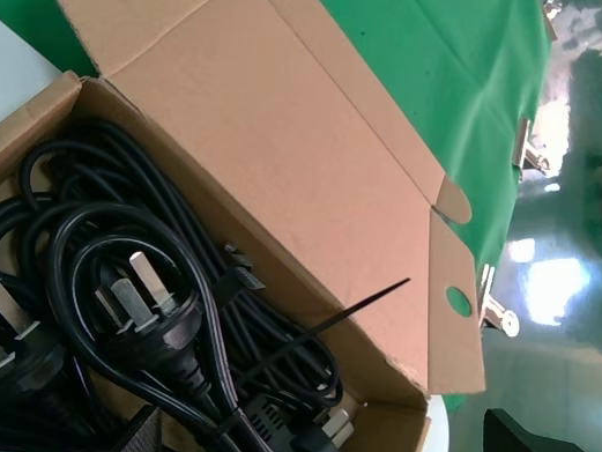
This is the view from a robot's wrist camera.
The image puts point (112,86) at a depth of 17.2 centimetres.
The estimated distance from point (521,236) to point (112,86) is 248.6 centimetres.
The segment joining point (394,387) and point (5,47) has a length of 25.8 centimetres.
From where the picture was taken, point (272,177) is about 22.7 centimetres away.
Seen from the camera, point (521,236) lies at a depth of 234.0 centimetres.
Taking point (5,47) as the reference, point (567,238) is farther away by 246.7 centimetres.
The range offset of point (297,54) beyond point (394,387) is 4.4 centimetres.
